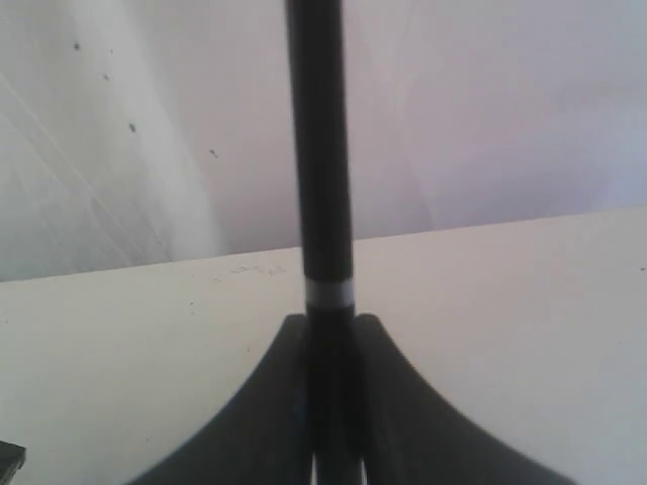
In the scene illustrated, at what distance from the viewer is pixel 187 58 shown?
0.53m

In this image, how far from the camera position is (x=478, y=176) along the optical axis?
0.52 m

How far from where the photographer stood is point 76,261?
2.807ft

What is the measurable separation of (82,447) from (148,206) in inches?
14.00

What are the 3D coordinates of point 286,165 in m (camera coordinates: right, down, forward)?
(-0.041, -0.065, 0.573)

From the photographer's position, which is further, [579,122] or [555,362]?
[579,122]

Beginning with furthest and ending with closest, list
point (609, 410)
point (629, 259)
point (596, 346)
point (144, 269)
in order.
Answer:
point (144, 269) → point (629, 259) → point (596, 346) → point (609, 410)

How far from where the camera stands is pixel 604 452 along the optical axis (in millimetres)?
278

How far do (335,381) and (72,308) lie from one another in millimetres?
610

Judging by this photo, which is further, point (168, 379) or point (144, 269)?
point (144, 269)

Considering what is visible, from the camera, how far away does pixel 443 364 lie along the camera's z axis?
361 mm

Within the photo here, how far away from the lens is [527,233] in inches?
17.08

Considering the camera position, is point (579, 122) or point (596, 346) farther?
point (579, 122)

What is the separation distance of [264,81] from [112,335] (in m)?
0.32

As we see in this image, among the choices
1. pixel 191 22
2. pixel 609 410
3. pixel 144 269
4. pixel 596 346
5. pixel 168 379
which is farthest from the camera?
pixel 144 269

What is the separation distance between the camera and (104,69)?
0.58 meters

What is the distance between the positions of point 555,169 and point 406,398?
471 millimetres

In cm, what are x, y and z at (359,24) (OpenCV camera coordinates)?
(3.4, -18.1, 46.1)

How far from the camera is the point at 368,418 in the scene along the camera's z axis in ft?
0.30

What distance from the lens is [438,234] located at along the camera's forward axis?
47.6 cm

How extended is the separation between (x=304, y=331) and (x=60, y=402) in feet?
1.57

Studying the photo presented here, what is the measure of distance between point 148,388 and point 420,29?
1.328 ft

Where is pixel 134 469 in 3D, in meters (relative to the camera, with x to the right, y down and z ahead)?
(-0.144, 0.191, 0.387)
